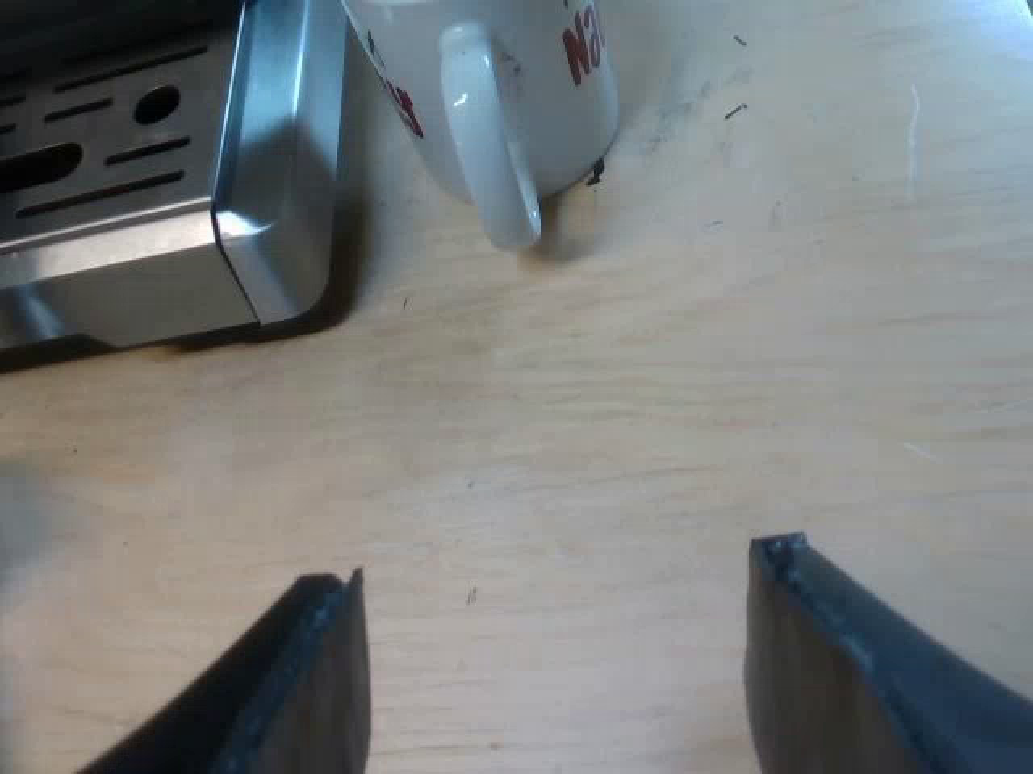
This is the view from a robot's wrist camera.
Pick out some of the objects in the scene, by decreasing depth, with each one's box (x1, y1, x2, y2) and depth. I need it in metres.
silver metal coffee machine: [0, 0, 347, 350], 0.340 m
white ceramic mug: [344, 0, 618, 248], 0.298 m

